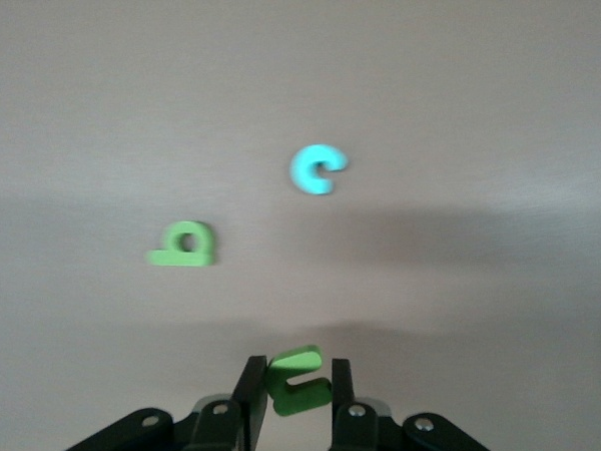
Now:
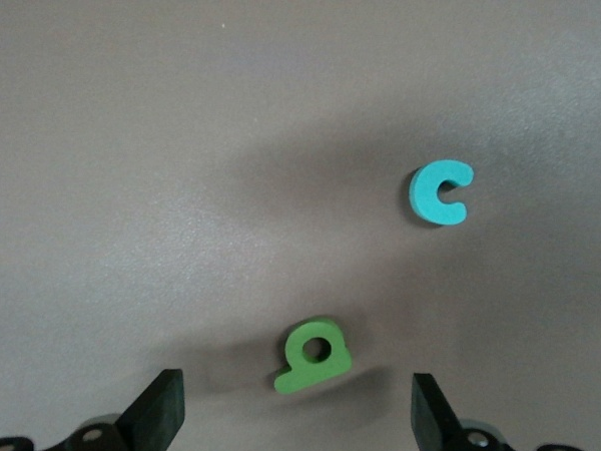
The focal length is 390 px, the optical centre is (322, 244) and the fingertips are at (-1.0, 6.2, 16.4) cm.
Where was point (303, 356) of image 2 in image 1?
[175, 243]
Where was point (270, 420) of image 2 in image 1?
[137, 279]
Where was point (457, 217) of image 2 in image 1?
[326, 189]
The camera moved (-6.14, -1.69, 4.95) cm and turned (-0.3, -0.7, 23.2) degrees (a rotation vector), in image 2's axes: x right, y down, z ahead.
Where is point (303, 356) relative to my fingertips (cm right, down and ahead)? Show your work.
Same point in image 1: (175, 243)
Lens distortion: small
With the camera's turn undone = (175, 243) rotated by (0.3, 0.7, -23.2) degrees = (191, 298)
Disparity in x = 191 - 303 = -112 px
Pixels from centre = 191 - 322 = -131 px
Depth = (focal length · move right - pixels from centre · move ahead) / disparity = (390 · (-6.14) - (-131) · 4.95) / (-112) = (-2394.6 - (-648.45)) / (-112) = -1746.15 / (-112) = 15.6 cm
Right of the camera = (x - centre x) · depth / focal length = (303 - 322) · 15.6 / 390 = -0.8 cm
Down from the camera = (y - centre y) · depth / focal length = (356 - 244) · 15.6 / 390 = 4.5 cm
Offset = (right, down, depth) - fingertips = (-0.8, 4.5, 15.6) - (-1.0, 6.2, 16.4) = (0.2, -1.7, -0.8) cm
If I closed now, would that point be between the fingertips? no
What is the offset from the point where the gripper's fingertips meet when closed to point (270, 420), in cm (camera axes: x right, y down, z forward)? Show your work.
Same point in image 1: (137, 279)
Lens distortion: small
With the camera's turn undone = (137, 279) rotated by (0.3, 0.7, -23.2) degrees = (171, 345)
Disparity in x = 171 - 270 = -99 px
Pixels from centre = 171 - 322 = -151 px
Depth = (focal length · move right - pixels from centre · move ahead) / disparity = (390 · (-6.14) - (-151) · 4.95) / (-99) = (-2394.6 - (-747.45)) / (-99) = -1647.15 / (-99) = 16.6 cm
Right of the camera = (x - centre x) · depth / focal length = (270 - 322) · 16.6 / 390 = -2.2 cm
Down from the camera = (y - centre y) · depth / focal length = (420 - 244) · 16.6 / 390 = 7.5 cm
Offset = (right, down, depth) - fingertips = (-2.2, 7.5, 16.6) - (-1.0, 6.2, 16.4) = (-1.2, 1.3, 0.2) cm
If I closed now, would that point be between the fingertips? maybe
